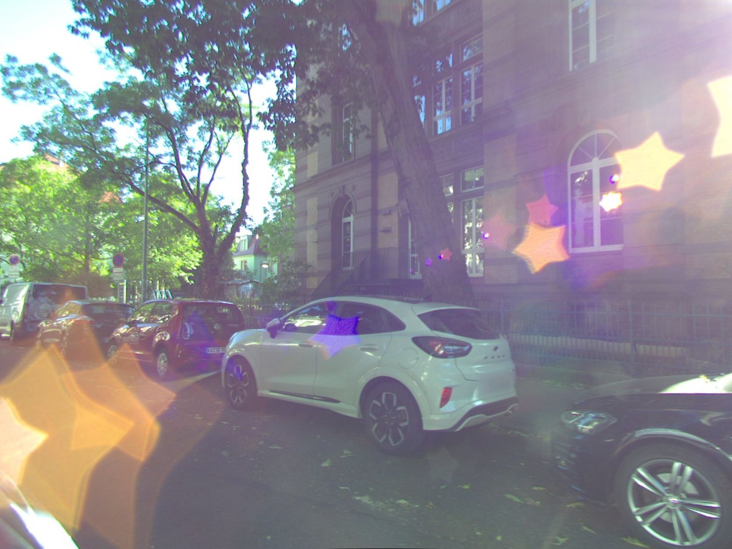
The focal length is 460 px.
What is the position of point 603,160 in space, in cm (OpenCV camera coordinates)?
(592, -275, 1109)

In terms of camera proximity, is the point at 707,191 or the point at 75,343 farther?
the point at 75,343

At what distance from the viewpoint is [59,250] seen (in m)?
27.8

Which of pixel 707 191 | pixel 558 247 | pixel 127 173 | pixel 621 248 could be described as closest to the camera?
pixel 707 191

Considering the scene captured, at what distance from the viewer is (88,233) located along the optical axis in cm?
2836

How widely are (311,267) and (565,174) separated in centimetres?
1268

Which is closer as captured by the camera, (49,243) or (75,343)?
(75,343)

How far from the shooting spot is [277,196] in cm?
3290

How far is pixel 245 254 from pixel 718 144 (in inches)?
2593

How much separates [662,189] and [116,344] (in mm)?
12016

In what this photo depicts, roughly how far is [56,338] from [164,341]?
5.54 metres

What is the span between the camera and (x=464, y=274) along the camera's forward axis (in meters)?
9.22

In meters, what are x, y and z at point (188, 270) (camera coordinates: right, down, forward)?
(-19.15, -0.44, 50.26)

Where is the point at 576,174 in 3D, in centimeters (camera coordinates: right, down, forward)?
(566, -259, 1201)

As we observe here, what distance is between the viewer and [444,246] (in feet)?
30.3

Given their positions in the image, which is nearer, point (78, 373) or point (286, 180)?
point (78, 373)

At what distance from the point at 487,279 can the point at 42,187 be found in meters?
32.1

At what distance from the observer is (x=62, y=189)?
31.1 m

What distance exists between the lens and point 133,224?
23.4 metres

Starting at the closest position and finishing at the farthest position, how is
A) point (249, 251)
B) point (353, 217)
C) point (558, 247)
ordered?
point (558, 247)
point (353, 217)
point (249, 251)

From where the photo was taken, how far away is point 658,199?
380 inches

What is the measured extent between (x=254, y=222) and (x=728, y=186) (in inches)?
580

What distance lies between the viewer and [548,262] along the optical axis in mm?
11701
